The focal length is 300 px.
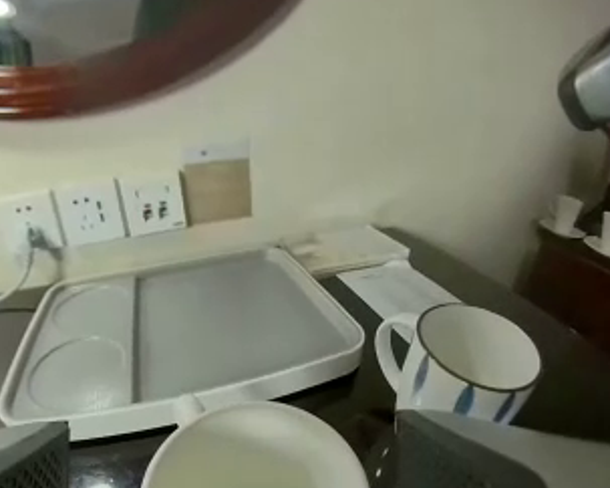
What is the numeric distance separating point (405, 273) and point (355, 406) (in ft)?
0.809

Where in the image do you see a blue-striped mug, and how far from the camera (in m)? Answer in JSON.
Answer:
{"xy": [464, 361], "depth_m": 0.203}

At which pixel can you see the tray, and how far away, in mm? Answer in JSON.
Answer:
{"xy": [202, 315], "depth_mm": 300}

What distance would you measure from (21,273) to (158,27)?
41.6 centimetres

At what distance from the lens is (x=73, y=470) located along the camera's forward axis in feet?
0.446

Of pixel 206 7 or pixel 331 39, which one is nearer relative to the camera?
pixel 206 7

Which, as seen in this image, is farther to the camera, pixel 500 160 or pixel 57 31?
pixel 500 160

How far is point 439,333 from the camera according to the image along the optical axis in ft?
0.653

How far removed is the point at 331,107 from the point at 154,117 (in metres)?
0.278

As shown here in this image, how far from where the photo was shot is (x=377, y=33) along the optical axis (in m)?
0.482

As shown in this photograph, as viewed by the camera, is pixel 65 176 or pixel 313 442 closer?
pixel 313 442

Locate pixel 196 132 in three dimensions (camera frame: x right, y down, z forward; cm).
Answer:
(-15.1, -16.5, 40.8)

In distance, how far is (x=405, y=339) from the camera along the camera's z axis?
12.08 inches

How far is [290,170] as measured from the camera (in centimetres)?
49.5

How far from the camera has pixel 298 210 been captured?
1.721 ft

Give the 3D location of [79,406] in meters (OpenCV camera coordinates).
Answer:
(-0.167, 0.124, 0.170)

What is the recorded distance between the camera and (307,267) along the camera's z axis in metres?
0.415

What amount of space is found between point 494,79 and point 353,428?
2.554ft

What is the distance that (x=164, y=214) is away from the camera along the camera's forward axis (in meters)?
0.418
